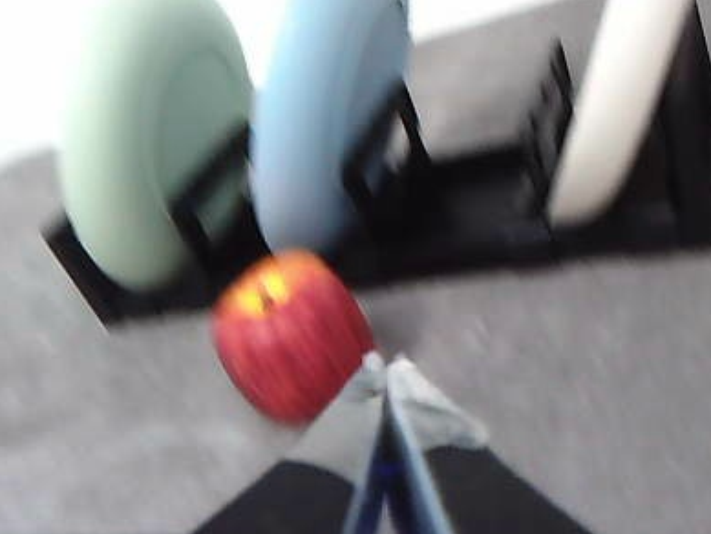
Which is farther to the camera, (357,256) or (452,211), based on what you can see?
(452,211)

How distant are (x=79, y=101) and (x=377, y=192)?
0.175 metres

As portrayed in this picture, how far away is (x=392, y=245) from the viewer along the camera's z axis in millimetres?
476

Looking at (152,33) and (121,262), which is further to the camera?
(121,262)

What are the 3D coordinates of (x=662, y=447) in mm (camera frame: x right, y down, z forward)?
(115, 67, 308)

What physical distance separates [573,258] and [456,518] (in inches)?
13.62

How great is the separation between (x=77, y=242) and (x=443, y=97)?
12.22 inches

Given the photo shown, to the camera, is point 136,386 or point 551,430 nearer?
point 551,430

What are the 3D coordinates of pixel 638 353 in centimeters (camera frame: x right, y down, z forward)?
(12.1, 3.7, 35.2)

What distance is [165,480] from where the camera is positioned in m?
0.416

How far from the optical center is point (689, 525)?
27.9 cm

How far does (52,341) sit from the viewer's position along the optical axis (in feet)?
1.970

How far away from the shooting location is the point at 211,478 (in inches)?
15.84

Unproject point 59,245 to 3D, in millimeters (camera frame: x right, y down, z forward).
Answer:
(-193, -14, 548)

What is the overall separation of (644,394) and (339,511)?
0.274 m

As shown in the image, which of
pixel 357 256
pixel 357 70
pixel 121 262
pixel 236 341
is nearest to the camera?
pixel 236 341

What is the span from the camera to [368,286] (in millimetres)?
477

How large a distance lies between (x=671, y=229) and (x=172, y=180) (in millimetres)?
293

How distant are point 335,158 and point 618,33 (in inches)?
6.24

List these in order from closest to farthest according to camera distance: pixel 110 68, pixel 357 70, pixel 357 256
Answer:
pixel 357 70 < pixel 110 68 < pixel 357 256

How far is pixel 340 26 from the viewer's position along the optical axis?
38.2 centimetres

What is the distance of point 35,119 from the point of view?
1.037 meters

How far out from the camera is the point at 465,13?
0.794 meters
